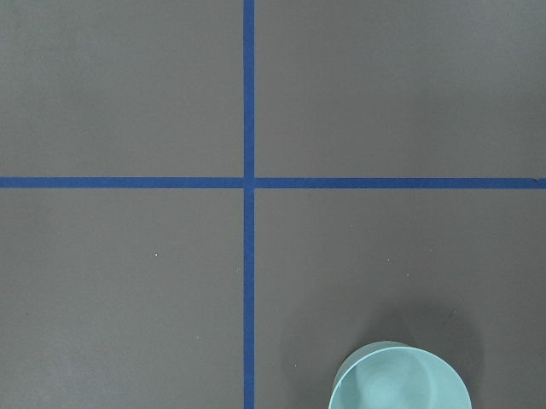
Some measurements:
- depth of the surface at column 488, row 234: 14.7in
- distance between the surface at column 186, row 272 and the surface at column 69, row 135: 6.6in
- depth reading for the surface at column 231, row 350: 14.7in
- the surface at column 241, row 244 z-depth: 14.6in
- the surface at column 287, row 386 observed depth: 14.8in
